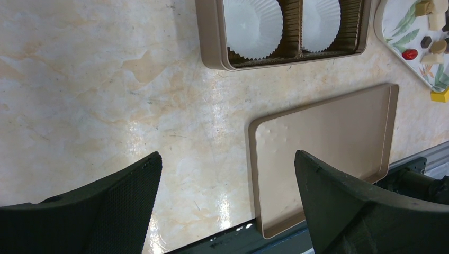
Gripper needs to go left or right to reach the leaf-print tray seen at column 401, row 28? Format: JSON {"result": "right"}
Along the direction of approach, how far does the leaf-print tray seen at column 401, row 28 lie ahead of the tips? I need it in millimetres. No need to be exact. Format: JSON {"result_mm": 304}
